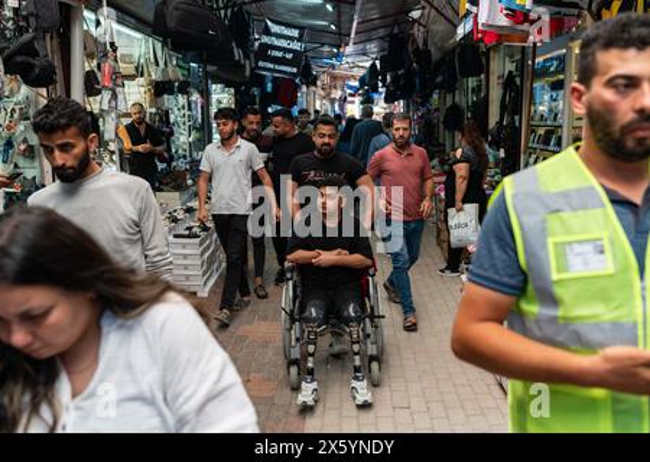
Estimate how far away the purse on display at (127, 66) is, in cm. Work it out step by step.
Edges: (127, 53), (127, 79)
Actual size ≈ 32.1 cm
Size in the image = 79 − 53 = 26 px
Focal length ≈ 640 px
Distance = focal length × actual size / size in the image = 640 × 32.1 / 26 = 790.2 cm
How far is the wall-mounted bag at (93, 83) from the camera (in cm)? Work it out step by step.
Edges: (89, 69), (95, 97)
Actual size ≈ 24.6 cm
Size in the image = √((95 − 89)² + (97 − 69)²) = 29 px
Distance = focal length × actual size / size in the image = 640 × 24.6 / 29 = 542.9 cm
